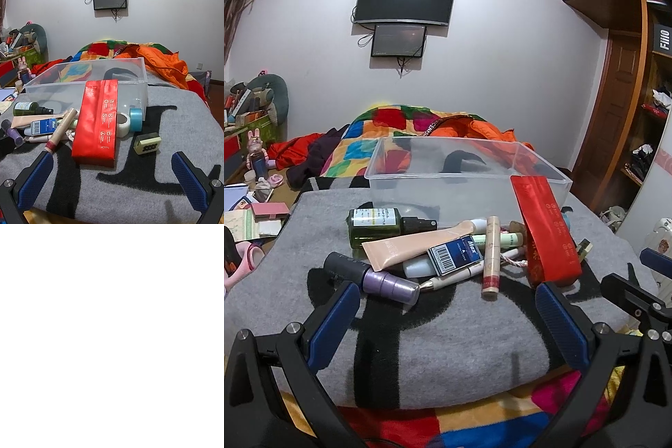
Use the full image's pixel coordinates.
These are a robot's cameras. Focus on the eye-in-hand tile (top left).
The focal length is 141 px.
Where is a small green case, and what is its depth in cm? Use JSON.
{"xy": [147, 143], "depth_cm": 18.2}
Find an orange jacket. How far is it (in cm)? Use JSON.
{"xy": [162, 62], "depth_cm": 54.4}
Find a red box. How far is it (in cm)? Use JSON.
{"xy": [99, 122], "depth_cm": 18.8}
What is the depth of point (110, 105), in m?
0.199
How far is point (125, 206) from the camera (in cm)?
12.9
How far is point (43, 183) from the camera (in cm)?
8.4
